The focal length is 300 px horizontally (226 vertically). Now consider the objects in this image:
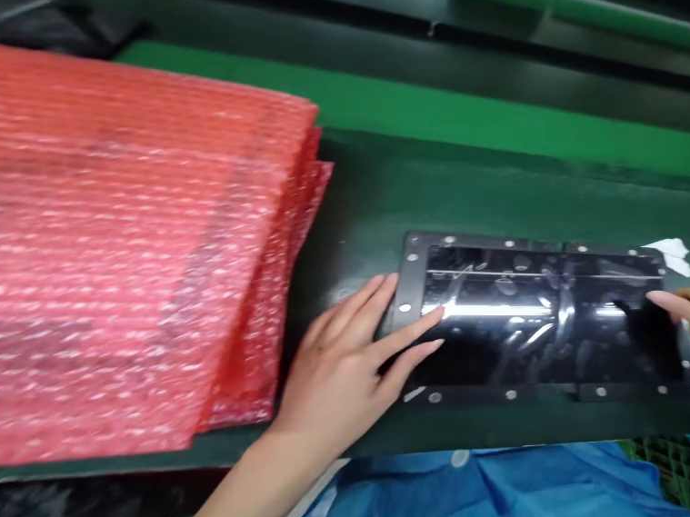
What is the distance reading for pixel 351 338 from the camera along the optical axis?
239 mm

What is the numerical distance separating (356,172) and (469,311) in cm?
23.1

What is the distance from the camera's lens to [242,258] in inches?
8.34

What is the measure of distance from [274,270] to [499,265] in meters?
0.176

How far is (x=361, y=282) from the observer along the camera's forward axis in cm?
30.9

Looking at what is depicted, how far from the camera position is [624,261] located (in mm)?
220

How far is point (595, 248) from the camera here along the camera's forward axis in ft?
0.825

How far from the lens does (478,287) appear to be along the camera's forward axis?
0.255 metres

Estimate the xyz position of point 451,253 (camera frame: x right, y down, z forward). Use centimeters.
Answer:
(9.1, -0.6, 27.3)

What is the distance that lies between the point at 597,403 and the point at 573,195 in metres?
0.278

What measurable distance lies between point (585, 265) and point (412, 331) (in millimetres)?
180

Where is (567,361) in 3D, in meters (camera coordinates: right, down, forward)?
(0.174, 0.119, 0.209)

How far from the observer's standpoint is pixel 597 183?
0.907 feet

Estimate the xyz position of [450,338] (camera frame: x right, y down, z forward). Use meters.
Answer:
(0.080, 0.089, 0.244)

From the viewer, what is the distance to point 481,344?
0.771 ft

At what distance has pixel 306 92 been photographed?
423mm
